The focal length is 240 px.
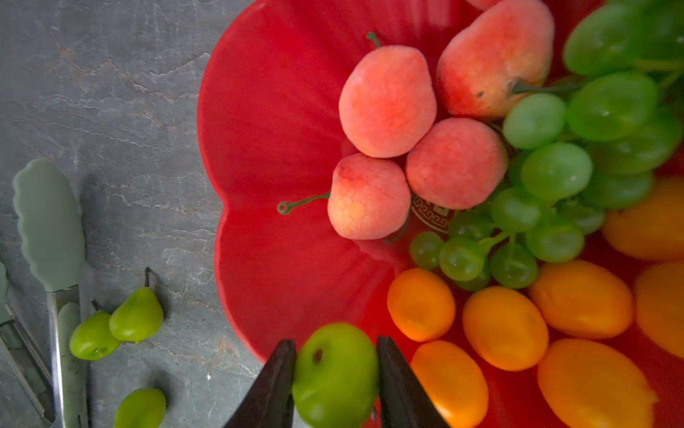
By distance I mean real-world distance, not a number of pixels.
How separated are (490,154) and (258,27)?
112mm

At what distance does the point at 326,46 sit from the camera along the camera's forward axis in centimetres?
12.3

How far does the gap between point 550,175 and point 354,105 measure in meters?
0.076

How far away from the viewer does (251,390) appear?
0.224 feet

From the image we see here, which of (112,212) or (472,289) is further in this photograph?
(112,212)

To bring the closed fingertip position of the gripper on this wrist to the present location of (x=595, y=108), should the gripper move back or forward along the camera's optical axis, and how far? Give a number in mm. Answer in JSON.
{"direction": "back", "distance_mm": 19}

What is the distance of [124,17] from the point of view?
0.594ft

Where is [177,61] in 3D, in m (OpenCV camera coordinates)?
(-0.114, -0.102, 0.173)

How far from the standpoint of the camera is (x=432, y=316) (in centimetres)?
11.3

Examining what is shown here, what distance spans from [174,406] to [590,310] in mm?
276

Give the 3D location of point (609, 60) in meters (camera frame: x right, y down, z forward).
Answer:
(0.089, -0.046, 0.078)

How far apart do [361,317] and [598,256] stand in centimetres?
11.6

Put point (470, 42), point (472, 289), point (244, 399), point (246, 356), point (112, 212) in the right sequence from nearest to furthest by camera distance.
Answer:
point (244, 399), point (470, 42), point (472, 289), point (246, 356), point (112, 212)

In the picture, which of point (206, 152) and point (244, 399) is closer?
point (244, 399)

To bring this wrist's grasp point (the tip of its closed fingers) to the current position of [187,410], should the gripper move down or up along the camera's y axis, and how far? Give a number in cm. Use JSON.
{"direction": "down", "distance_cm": 9.7}

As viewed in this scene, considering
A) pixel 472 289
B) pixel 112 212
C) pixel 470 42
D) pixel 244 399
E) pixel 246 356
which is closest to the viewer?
pixel 244 399

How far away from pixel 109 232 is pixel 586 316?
1.007 feet

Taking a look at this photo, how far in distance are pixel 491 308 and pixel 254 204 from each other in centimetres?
11.9

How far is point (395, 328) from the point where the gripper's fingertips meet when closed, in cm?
4.8

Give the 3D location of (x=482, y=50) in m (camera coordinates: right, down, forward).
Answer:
(0.057, -0.058, 0.092)

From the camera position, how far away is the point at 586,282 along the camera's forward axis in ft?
0.320

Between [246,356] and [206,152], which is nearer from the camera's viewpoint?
[206,152]

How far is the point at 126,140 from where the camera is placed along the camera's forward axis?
0.618 ft

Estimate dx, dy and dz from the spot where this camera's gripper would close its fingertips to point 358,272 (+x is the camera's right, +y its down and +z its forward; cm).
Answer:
(1.3, -1.9, 4.4)

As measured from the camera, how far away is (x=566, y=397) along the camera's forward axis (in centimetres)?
9.2

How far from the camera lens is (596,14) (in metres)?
0.080

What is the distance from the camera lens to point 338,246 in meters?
0.143
